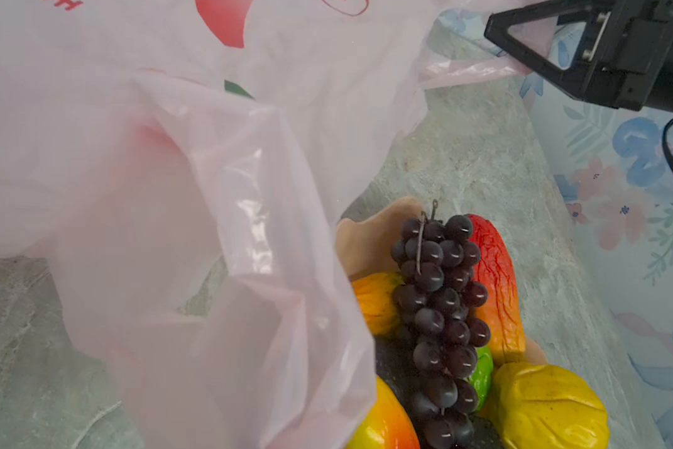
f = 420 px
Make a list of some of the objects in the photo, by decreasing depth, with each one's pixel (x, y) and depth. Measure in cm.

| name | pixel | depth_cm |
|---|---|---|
| red fruit | [495, 270] | 35.0 |
| green fruit | [480, 380] | 32.0 |
| yellow fruit | [373, 292] | 31.5 |

